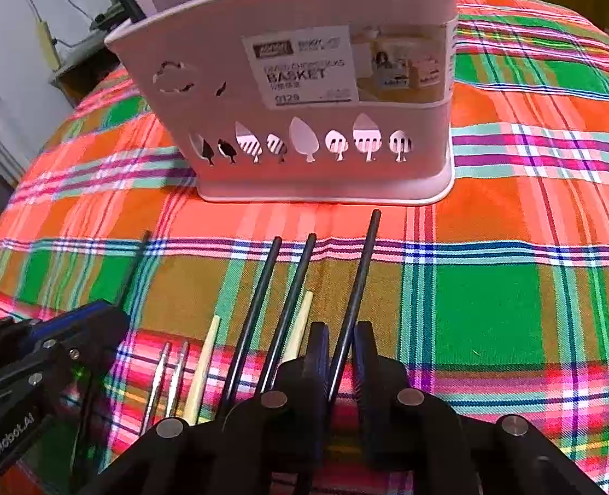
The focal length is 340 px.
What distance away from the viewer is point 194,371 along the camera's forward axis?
136mm

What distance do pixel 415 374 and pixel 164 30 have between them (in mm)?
160

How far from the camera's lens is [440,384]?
4.21 inches

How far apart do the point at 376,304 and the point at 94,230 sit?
0.196m

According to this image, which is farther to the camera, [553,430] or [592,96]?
[592,96]

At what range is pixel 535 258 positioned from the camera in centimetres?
11.9

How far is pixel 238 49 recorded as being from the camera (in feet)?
0.348

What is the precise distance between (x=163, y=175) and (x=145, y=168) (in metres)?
0.024

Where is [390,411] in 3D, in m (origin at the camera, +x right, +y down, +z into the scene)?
(0.021, 0.041, 0.075)

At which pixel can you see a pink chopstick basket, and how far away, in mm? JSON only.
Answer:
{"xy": [306, 89], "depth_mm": 118}

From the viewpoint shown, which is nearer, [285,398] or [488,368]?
[285,398]

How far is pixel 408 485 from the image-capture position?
0.298 ft

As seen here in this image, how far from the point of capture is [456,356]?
0.364 ft

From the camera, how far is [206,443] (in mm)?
69

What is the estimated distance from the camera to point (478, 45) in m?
0.212

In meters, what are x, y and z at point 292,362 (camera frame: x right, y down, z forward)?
(-0.004, 0.035, 0.098)

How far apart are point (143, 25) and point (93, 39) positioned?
146.7 centimetres

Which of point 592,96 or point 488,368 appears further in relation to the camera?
point 592,96
